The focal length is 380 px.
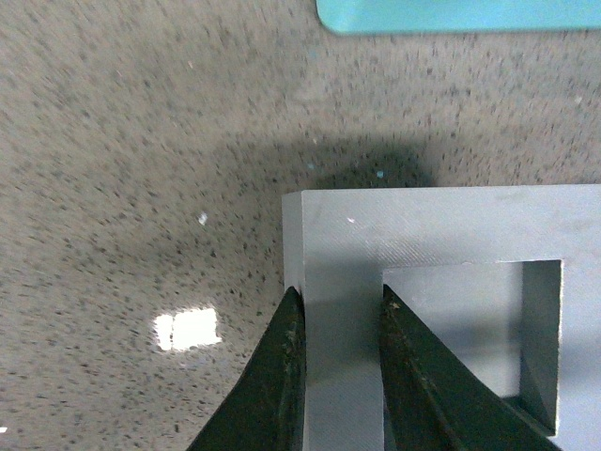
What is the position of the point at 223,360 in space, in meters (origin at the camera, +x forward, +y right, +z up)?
(0.183, -0.037, -0.063)

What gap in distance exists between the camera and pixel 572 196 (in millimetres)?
100

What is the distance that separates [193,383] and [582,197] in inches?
6.80

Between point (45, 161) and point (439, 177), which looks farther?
point (439, 177)

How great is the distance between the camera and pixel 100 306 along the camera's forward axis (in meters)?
0.174

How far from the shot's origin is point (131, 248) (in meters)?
0.176

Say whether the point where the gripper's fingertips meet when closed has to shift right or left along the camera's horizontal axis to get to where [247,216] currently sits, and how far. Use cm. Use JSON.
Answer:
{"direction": "left", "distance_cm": 3.6}

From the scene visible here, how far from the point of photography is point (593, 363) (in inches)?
4.13

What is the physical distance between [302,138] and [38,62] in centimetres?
12.5

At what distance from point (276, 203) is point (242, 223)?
0.019m

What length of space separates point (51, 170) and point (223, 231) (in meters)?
0.082

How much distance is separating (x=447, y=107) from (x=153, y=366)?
0.200m

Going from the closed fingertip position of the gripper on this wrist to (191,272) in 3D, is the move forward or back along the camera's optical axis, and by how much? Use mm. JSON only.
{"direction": "forward", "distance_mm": 78}

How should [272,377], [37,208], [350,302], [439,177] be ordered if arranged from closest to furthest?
[272,377], [350,302], [37,208], [439,177]

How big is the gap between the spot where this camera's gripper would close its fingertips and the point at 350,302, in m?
0.011

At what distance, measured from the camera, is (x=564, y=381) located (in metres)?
0.104

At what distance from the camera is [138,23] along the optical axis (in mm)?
175

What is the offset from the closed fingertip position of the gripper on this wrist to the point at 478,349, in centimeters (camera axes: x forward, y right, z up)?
(1.3, 4.5, -1.8)

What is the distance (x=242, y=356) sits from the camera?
0.606 ft

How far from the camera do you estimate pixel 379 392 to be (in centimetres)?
9.4

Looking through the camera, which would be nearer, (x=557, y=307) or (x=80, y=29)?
(x=557, y=307)

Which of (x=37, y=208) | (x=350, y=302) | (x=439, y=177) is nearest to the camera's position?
(x=350, y=302)

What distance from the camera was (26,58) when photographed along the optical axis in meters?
0.168

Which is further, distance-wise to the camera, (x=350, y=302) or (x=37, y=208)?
(x=37, y=208)

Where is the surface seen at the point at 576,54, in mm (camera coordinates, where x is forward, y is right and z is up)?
(212, 157, 100)

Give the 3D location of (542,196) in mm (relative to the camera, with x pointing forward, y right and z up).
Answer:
(99, 64, 9)

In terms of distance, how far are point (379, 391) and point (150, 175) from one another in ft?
0.459
